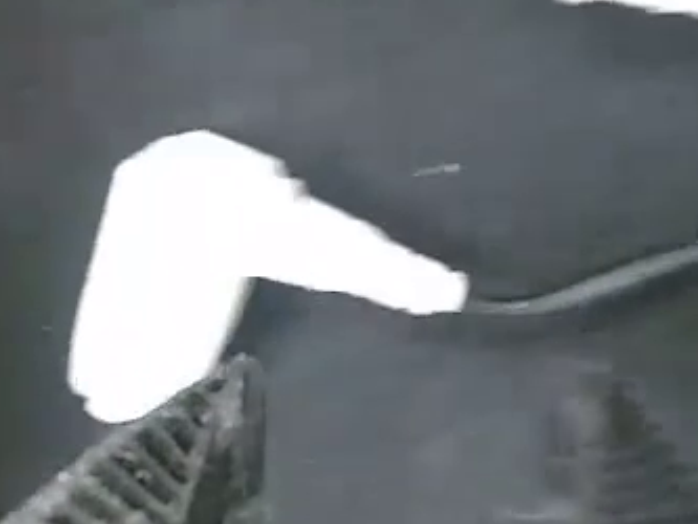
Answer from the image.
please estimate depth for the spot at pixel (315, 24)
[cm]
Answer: 18.1 centimeters
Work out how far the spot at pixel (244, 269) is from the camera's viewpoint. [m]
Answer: 0.181 meters
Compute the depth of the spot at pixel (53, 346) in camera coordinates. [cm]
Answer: 20.1 centimeters
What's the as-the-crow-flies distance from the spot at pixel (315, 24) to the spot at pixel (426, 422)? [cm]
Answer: 8.4 centimeters
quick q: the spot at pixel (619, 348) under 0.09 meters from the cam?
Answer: no
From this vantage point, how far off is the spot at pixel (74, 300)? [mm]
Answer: 198 millimeters
